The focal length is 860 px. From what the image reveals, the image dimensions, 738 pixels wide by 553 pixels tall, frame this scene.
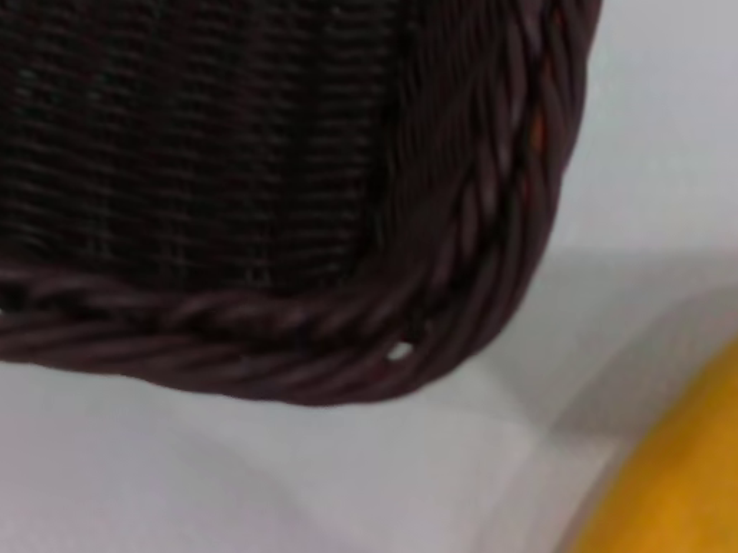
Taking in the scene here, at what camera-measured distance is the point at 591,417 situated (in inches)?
10.05

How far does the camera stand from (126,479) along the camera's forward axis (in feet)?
0.816

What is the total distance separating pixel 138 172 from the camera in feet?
0.859

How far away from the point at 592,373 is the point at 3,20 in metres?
0.212

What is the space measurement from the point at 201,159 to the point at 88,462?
0.095 m

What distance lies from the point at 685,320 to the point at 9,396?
0.668 feet

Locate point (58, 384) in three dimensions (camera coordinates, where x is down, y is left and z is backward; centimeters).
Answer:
(3.2, 9.2, -25.8)

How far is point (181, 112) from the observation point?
0.879ft

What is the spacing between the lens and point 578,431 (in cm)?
25.4

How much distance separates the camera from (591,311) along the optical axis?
0.264m

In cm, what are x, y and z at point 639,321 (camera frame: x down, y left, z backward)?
(1.4, -8.2, -26.4)

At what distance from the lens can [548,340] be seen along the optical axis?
0.261 m

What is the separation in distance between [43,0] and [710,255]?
22.3 cm

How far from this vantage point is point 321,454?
0.822 feet

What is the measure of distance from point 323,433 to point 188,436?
0.129 ft

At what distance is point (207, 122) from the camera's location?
267 mm

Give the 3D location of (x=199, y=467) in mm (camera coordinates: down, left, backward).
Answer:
(55, 49, -250)
